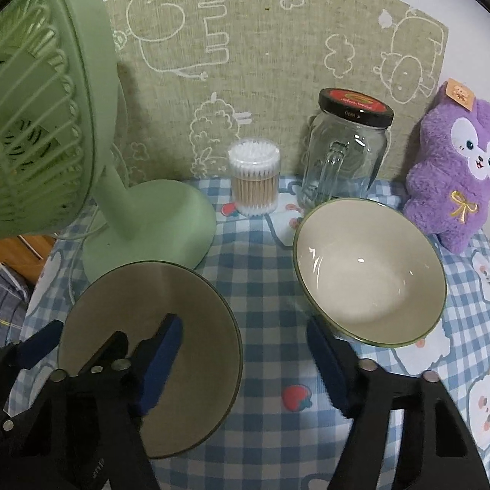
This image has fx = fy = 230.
Quick check: width of the cotton swab tub at column 253, row 175? Use a full sentence. -> Measured across, the cotton swab tub at column 253, row 175 comes to 0.051 m.
Which sits further from the lens, the cream bowl at column 370, row 271 or the cotton swab tub at column 253, row 175? Use a full sentence. -> Of the two, the cotton swab tub at column 253, row 175 and the cream bowl at column 370, row 271, the farther is the cotton swab tub.
